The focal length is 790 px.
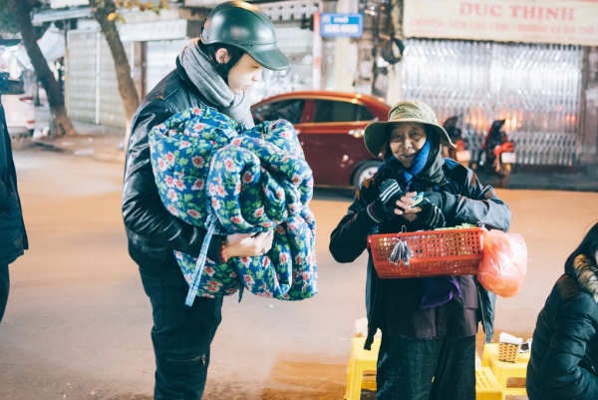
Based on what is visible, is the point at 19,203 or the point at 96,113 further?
the point at 96,113

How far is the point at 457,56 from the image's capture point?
16.9 m

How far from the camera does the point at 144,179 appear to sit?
2.89m

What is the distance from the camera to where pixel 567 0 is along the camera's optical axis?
54.3 feet

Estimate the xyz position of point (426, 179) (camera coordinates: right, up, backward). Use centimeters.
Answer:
(57, 9, -351)

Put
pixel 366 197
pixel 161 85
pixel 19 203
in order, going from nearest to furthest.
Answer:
pixel 161 85 → pixel 366 197 → pixel 19 203

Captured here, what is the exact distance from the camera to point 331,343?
224 inches

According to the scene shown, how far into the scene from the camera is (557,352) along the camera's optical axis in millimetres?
3328

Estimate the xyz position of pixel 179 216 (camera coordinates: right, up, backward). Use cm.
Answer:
(-43, -6, -282)

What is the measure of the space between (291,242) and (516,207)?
31.4ft

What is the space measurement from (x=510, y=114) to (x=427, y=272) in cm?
1434

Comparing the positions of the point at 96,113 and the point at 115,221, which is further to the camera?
the point at 96,113

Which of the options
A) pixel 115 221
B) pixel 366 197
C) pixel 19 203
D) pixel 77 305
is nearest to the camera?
pixel 366 197

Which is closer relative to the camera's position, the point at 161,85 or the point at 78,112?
the point at 161,85

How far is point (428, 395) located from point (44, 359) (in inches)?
112

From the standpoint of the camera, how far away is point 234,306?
653cm

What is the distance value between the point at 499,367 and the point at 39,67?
1948 centimetres

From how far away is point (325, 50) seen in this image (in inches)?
680

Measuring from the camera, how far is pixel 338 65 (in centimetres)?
1711

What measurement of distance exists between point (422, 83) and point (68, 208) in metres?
8.79

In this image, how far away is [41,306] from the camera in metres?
6.37

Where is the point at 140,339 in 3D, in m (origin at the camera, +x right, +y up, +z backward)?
(-1.14, -1.00, -5.66)

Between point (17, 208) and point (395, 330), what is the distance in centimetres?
231
